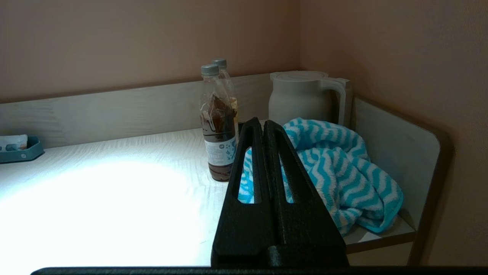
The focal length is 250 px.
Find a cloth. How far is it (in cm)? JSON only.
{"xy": [360, 192], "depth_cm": 35.5}
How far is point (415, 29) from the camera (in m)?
0.335
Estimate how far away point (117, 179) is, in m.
0.565
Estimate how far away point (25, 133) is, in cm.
72.9
